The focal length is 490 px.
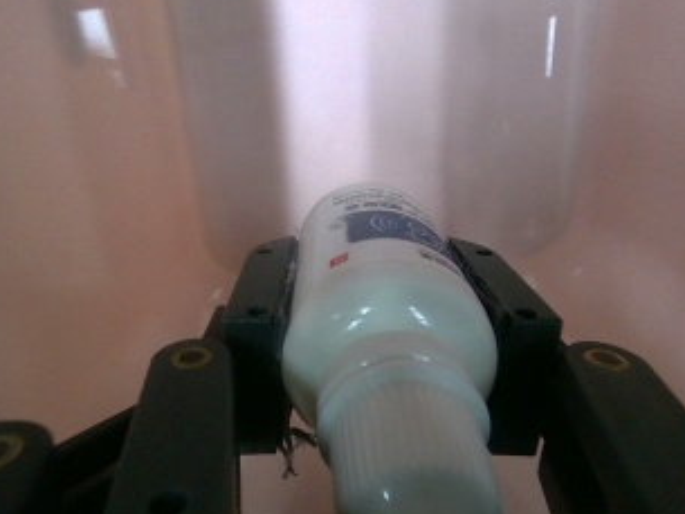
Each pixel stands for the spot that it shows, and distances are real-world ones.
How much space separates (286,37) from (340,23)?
19mm

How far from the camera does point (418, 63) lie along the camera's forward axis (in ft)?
0.56

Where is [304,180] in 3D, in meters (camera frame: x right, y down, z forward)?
(-0.015, -0.029, 0.184)

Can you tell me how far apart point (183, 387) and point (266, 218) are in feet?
0.42

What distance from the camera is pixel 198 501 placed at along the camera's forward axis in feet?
0.16

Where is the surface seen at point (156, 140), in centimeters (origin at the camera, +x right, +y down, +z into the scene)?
(-6.7, -4.2, 17.2)

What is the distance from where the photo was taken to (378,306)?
0.231ft

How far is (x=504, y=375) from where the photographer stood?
0.08 meters

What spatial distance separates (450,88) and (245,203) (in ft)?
0.28

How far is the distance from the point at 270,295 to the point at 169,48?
123 mm

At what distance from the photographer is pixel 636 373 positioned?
70 mm

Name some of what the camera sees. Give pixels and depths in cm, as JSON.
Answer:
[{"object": "small white bottle", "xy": [385, 315], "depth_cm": 7.0}]

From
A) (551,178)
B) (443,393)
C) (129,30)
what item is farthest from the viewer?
(551,178)

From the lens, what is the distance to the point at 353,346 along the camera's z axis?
68 mm

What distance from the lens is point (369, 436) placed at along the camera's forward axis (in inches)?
2.28

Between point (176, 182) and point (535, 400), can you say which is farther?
point (176, 182)

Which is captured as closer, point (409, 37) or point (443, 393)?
point (443, 393)

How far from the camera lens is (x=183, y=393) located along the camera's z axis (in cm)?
6.3
